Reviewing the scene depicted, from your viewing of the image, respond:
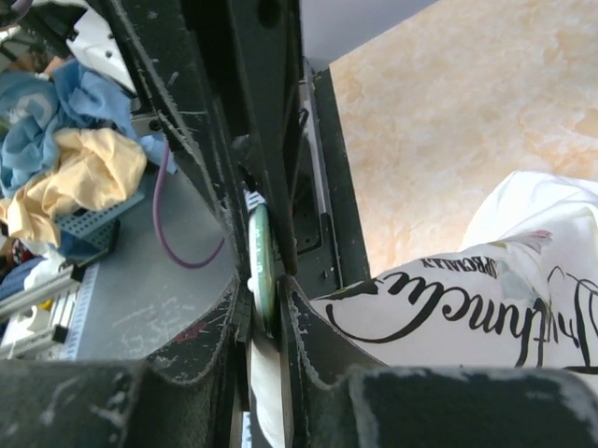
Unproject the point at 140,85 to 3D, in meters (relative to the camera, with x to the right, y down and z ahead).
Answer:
(-0.064, -0.056, 0.159)

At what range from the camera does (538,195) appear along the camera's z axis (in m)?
0.357

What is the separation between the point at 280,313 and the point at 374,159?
443 mm

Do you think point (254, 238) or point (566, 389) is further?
point (254, 238)

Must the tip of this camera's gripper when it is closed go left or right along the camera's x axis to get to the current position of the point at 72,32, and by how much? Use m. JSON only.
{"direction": "left", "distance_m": 0.230}

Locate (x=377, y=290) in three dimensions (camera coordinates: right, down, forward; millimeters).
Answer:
(34, 29, 179)

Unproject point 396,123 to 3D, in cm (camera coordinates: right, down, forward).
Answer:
(12.5, -13.0, 53.2)

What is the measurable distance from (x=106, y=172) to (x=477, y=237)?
58.5cm

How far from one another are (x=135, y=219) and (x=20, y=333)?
12.49 inches

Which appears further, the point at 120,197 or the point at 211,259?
the point at 120,197

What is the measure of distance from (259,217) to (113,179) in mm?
640

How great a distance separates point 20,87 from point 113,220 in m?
0.286

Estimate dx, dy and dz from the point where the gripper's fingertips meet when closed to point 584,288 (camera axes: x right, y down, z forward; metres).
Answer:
(0.203, 0.022, 0.131)

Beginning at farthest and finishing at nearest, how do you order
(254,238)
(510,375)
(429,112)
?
(429,112), (254,238), (510,375)

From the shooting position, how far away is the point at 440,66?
541 mm

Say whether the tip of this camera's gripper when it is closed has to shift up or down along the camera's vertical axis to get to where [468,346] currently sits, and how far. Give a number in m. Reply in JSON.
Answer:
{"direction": "down", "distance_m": 0.033}

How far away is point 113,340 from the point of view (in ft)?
1.982

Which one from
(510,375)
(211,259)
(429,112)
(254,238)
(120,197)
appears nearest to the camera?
(510,375)

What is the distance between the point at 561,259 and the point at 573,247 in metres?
0.013

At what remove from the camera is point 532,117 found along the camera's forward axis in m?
0.435

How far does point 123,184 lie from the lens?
0.673 m

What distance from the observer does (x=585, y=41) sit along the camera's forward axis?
447 mm

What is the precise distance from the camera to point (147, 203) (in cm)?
75.4

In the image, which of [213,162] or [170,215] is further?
[170,215]

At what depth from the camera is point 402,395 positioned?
33 mm

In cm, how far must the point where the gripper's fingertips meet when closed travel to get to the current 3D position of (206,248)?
46.7

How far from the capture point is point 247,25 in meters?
0.119
